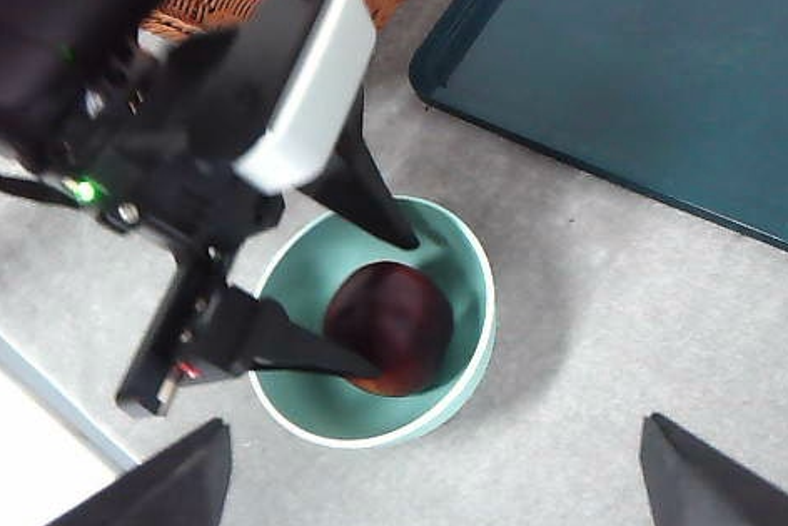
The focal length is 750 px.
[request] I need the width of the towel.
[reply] Not visible.
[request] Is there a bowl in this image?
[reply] Yep.
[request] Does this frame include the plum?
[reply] Yep.
